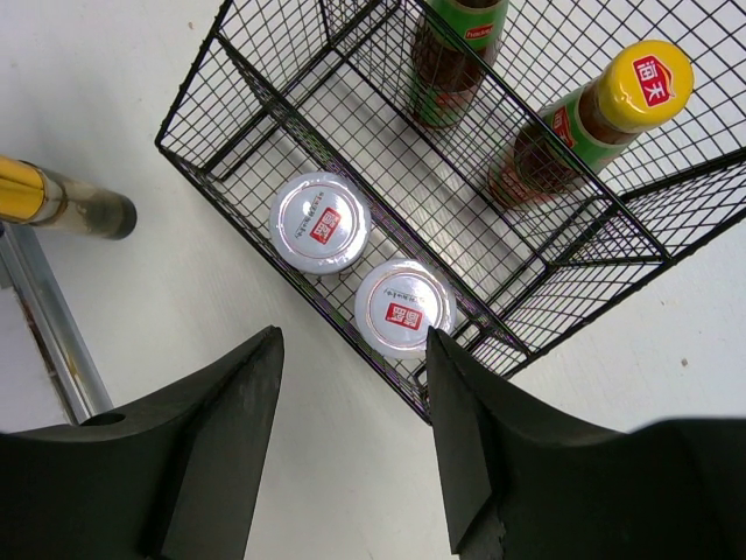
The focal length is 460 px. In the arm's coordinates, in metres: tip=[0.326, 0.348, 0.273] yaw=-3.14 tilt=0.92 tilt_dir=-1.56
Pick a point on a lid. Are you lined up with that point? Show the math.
Lid: pixel (402, 298)
Where the gripper would land if lowered vertically: (364, 322)
Error right in the picture ≈ 0.023 m
Error up in the picture ≈ 0.014 m
Picture right, in the arm's axes = (cos(yaw), sin(yaw)) = (cos(-3.14), sin(-3.14)) = (-1.000, -0.002)
Picture up, in the arm's axes = (-sin(yaw), cos(yaw)) = (0.002, -1.000)
Move = error right * picture right + error up * picture up = 0.023 * (-1.000, -0.002) + 0.014 * (0.002, -1.000) = (-0.023, -0.014) m
Goal = tip + move = (0.326, 0.348) + (-0.023, -0.014) = (0.303, 0.334) m
Distance to move = sqrt((-0.023)^2 + (-0.014)^2) = 0.027 m
Lined up (within 0.02 m)? 0.027 >= 0.02, so no
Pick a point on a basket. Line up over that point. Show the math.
Basket: pixel (296, 86)
Where the gripper would land if lowered vertically: (364, 322)
Error right in the picture ≈ -0.058 m
Error up in the picture ≈ 0.184 m
Picture right, in the arm's axes = (cos(yaw), sin(yaw)) = (cos(-3.14), sin(-3.14)) = (-1.000, -0.002)
Picture up, in the arm's axes = (-sin(yaw), cos(yaw)) = (0.002, -1.000)
Move = error right * picture right + error up * picture up = -0.058 * (-1.000, -0.002) + 0.184 * (0.002, -1.000) = (0.058, -0.184) m
Goal = tip + move = (0.326, 0.348) + (0.058, -0.184) = (0.384, 0.164) m
Distance to move = sqrt(0.058^2 + (-0.184)^2) = 0.193 m
Lined up already (within 0.02 m)? 0.193 >= 0.02, so no
